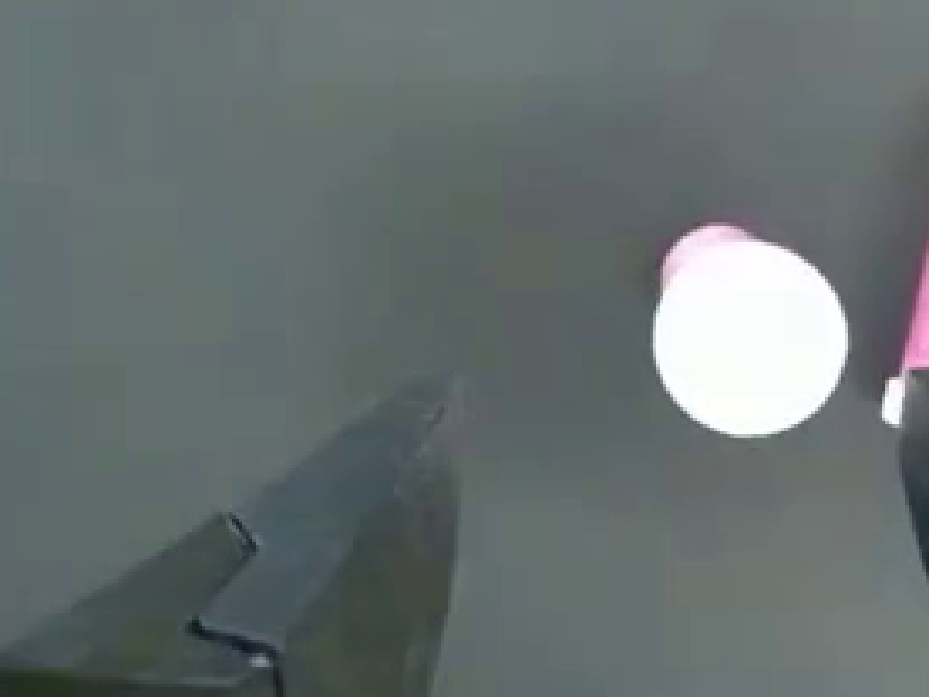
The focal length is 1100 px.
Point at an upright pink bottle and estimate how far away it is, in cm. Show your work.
Pixel: (748, 331)
Endpoints: (748, 234), (748, 436)
Span in pixels = 436 - 234 = 202 px
Real span: about 2.7 cm
Distance from the camera = focal length * real span / span in pixels = 1100 * 2.7 / 202 = 14.7 cm
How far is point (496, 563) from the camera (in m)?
0.218
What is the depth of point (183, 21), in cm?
20.9
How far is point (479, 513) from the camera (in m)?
0.217
